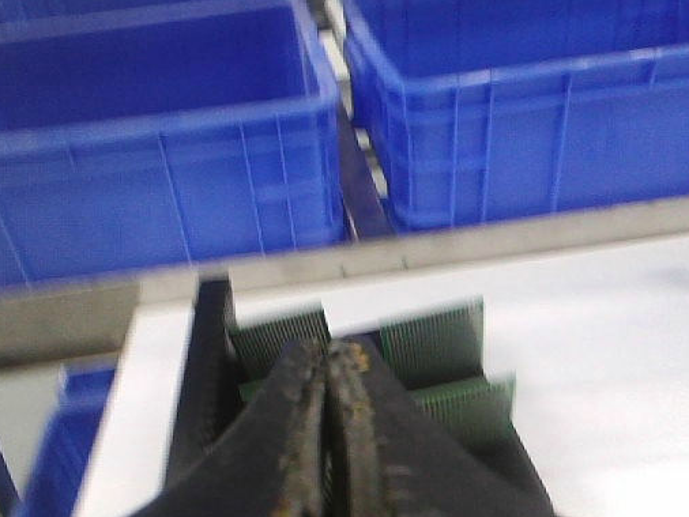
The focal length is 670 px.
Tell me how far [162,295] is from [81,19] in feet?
2.21

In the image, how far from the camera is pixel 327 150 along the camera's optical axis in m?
0.55

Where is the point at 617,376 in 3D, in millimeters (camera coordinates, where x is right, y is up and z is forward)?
(187, -80, 471)

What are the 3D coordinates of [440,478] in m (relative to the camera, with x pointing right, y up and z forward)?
(0.010, -0.024, 0.075)

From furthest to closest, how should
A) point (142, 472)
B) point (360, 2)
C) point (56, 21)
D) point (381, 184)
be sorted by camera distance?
point (56, 21) > point (360, 2) > point (381, 184) > point (142, 472)

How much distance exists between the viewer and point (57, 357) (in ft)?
2.03

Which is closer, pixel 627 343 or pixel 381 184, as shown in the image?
pixel 627 343

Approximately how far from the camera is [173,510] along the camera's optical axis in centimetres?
6.7

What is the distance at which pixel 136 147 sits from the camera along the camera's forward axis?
0.52 m

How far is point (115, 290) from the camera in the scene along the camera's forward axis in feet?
1.92

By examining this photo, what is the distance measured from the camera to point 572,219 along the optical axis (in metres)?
0.62

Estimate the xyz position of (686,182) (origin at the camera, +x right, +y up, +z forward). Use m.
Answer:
(0.313, 0.070, 0.624)

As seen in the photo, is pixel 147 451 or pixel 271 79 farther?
pixel 271 79

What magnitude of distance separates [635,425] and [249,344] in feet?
0.81

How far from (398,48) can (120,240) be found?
434 millimetres

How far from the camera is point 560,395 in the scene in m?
0.46

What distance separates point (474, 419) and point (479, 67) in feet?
1.98

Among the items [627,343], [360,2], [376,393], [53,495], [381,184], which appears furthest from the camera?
[53,495]

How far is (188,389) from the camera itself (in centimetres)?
34.8

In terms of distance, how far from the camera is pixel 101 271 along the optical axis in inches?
23.02

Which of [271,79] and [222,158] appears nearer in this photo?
[222,158]

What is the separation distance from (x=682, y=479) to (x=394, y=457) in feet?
1.23
